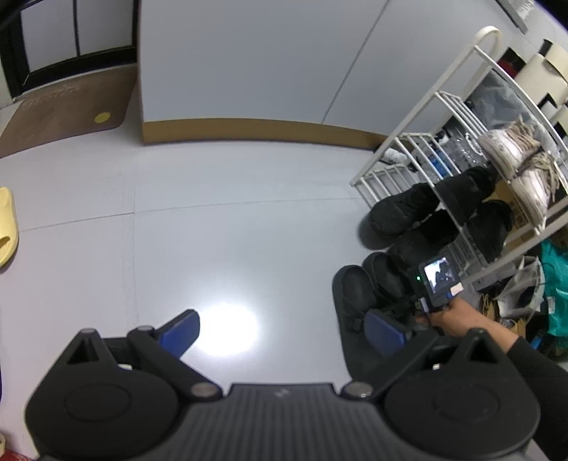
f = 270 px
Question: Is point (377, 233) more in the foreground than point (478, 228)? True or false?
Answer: false

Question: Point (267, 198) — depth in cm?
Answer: From the lens, point (267, 198) is about 63.2 centimeters away.

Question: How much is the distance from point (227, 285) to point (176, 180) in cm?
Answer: The real-world distance between point (227, 285) and point (176, 180) is approximately 28.6 centimeters.

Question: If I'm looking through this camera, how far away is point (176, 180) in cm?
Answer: Point (176, 180) is at a depth of 58.1 centimeters.

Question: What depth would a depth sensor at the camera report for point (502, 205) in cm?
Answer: Looking through the camera, point (502, 205) is about 46.5 centimeters away.

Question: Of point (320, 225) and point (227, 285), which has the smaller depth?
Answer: Weighing point (320, 225) against point (227, 285) for camera distance, the nearer is point (227, 285).

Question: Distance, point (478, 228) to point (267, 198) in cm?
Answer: In the real scene, point (478, 228) and point (267, 198) are separated by 50.4 centimeters, point to point.

